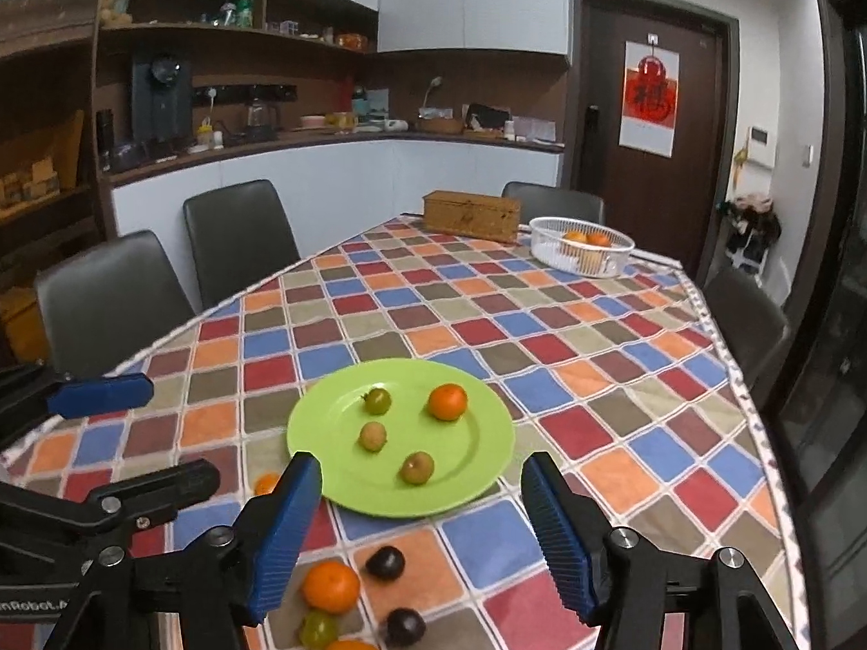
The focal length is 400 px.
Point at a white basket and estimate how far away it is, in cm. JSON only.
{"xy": [581, 246], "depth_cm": 75.8}
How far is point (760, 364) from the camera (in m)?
0.464
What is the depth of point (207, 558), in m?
0.069
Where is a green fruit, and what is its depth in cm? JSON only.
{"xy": [317, 628], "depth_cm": 20.2}
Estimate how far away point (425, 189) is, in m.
2.034
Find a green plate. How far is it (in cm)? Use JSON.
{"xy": [480, 455], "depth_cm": 35.5}
